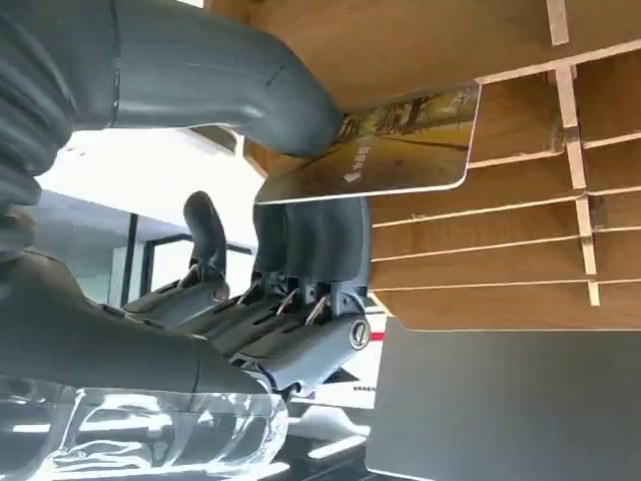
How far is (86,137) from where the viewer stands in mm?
268

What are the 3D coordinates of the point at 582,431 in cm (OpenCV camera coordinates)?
(16.0, 11.7, 25.7)

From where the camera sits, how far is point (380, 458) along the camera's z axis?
0.32m

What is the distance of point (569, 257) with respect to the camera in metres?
0.18

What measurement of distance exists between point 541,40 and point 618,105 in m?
0.04

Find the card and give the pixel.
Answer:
(380, 145)

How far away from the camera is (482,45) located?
11.6 centimetres

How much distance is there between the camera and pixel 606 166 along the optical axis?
138 mm

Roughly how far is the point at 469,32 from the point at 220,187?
1.095ft

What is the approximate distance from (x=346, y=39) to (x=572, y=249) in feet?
0.41

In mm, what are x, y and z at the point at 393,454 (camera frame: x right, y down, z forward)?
(53, 156, 310)

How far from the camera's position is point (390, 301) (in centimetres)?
24.6

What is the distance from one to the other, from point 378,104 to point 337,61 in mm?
26

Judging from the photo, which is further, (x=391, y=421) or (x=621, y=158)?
(x=391, y=421)

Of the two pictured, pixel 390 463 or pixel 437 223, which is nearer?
pixel 437 223

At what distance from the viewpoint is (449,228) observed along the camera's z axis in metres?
0.19

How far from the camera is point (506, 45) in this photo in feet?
0.37

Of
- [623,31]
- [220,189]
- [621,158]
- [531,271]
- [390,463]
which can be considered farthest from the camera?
[220,189]
